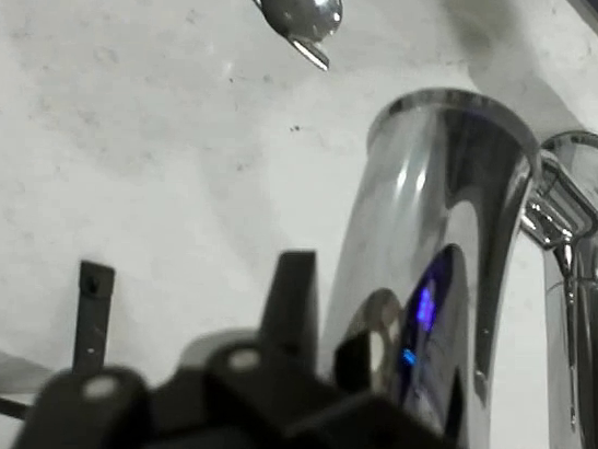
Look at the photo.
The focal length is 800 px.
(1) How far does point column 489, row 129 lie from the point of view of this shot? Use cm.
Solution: 19.2
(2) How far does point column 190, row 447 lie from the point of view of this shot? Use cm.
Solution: 11.6
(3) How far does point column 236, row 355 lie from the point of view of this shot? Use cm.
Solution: 11.8
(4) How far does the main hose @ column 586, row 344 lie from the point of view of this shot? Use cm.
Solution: 38.5
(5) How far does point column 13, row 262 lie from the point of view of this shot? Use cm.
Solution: 69.7
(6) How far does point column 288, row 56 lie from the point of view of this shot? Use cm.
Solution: 48.4
